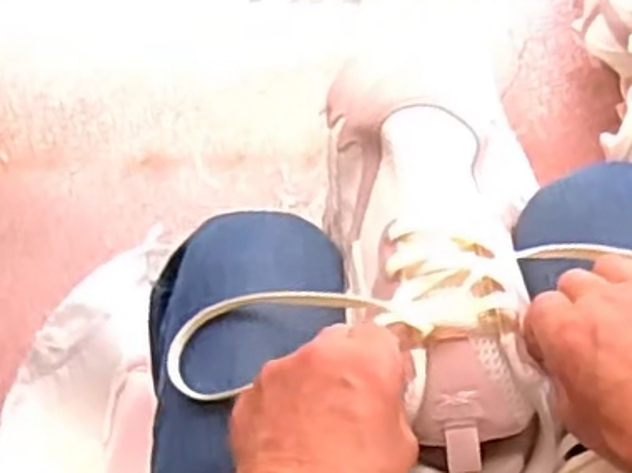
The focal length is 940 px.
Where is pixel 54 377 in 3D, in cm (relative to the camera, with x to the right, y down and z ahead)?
(-18.3, 10.1, 69.5)

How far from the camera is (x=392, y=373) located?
37.5 cm

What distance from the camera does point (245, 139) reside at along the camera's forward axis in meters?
0.96

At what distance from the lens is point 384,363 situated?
0.38m

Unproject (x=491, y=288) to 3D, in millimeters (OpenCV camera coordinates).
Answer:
(85, 25, 446)

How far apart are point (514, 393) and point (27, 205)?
67.8 centimetres

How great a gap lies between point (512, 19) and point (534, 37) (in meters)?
0.03

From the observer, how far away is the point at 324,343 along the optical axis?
0.38 m

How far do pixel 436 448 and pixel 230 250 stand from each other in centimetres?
14.6

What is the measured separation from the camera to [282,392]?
0.37 metres

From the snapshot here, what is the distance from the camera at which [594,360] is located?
1.200 ft

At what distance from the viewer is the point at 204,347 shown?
1.533 feet

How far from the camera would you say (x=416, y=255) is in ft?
1.49

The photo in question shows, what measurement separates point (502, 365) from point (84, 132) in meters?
0.66

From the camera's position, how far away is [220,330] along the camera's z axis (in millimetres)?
467

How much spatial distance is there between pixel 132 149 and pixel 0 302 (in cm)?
19.7

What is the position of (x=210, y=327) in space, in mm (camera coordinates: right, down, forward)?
(-50, 45, 467)
